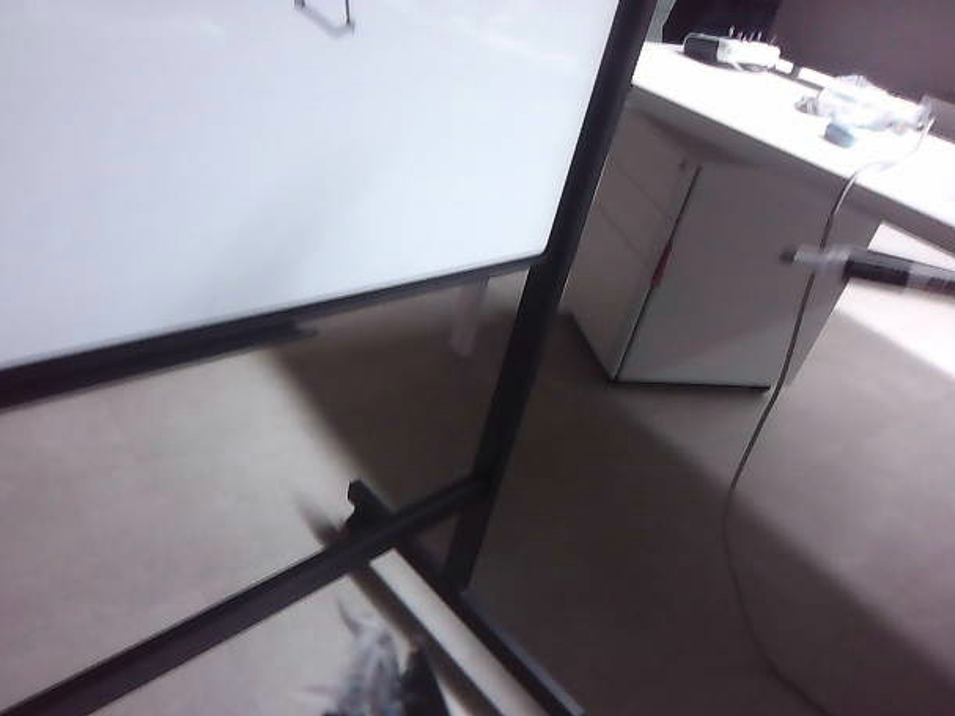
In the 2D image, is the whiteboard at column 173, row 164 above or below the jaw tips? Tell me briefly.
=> In the 2D image, the whiteboard at column 173, row 164 is above the jaw tips.
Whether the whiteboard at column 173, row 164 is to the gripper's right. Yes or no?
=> no
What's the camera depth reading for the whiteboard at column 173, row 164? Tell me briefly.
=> The whiteboard at column 173, row 164 has a depth from the camera of 44.0 cm.
